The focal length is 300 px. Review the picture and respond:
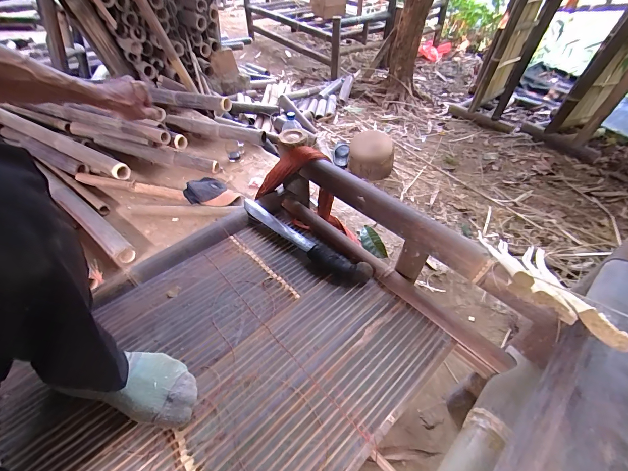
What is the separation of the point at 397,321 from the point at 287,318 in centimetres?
20.6

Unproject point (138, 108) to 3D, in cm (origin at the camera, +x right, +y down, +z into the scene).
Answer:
(-34.8, -25.0, 59.2)

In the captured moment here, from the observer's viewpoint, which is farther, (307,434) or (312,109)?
(312,109)

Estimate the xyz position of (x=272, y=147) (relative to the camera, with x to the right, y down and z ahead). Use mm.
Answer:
(-227, -478, 1651)

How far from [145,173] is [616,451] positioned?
5.417 feet

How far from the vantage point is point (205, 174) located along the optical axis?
140.6cm

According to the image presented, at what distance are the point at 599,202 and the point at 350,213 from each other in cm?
143.4

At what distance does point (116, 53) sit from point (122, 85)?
1471mm

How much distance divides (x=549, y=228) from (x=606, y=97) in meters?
1.161

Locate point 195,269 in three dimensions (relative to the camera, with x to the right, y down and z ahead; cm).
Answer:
(-25.4, 7.2, 63.1)

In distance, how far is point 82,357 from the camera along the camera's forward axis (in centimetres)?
31.9

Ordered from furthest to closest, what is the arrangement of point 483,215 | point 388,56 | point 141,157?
1. point 388,56
2. point 483,215
3. point 141,157

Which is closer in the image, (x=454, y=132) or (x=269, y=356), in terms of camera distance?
(x=269, y=356)

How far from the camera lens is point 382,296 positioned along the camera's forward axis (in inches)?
23.69

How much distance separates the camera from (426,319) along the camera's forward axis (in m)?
0.564

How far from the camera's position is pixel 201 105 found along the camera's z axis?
1.463 meters

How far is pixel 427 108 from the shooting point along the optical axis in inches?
95.32

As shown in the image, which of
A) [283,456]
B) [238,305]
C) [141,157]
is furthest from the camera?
[141,157]

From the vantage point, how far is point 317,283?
0.617 meters

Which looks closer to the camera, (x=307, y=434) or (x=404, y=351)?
(x=307, y=434)

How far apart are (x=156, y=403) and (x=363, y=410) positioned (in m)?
0.302

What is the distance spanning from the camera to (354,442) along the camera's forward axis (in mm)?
416

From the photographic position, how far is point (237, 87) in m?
2.291
